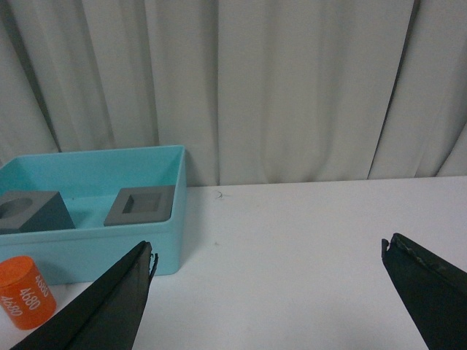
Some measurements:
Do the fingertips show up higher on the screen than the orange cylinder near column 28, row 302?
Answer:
yes
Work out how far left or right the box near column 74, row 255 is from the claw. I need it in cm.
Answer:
left by 21.7
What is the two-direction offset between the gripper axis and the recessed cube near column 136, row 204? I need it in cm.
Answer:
left by 16.0; down by 19.0
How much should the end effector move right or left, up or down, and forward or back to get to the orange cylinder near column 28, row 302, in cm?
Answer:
left by 24.6; down by 22.1; forward by 13.9
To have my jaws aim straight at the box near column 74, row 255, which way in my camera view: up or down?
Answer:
down
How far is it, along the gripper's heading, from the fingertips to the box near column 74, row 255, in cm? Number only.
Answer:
19.8
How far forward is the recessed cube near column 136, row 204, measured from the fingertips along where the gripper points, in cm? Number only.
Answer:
29.2
